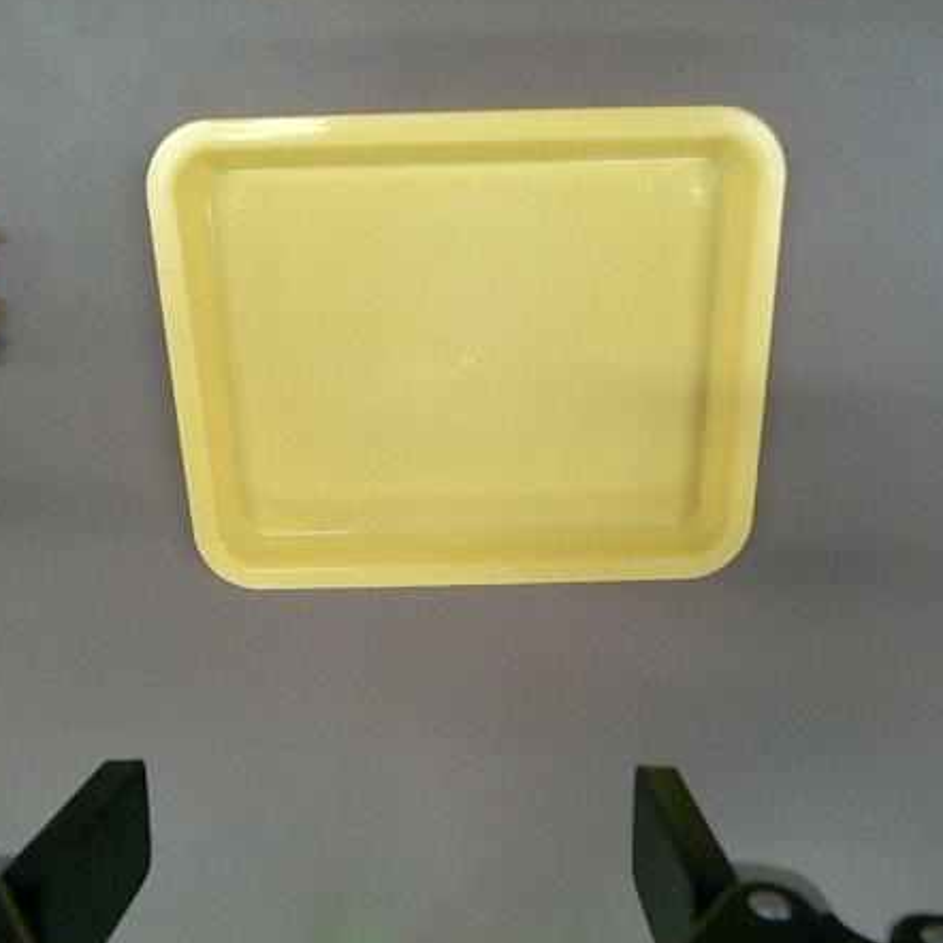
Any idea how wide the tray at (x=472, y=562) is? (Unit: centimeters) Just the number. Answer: 33.5
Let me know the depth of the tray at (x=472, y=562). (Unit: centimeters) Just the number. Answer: 50.6
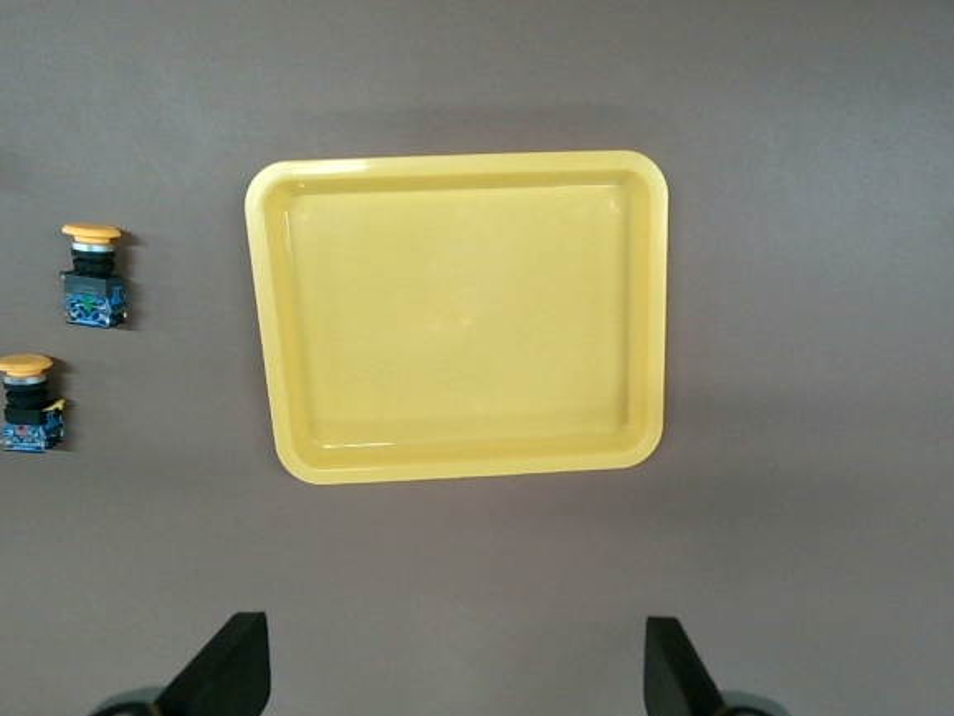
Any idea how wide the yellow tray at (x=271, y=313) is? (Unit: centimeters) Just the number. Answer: 33.2
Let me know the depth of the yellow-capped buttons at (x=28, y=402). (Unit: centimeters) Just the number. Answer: 52.2
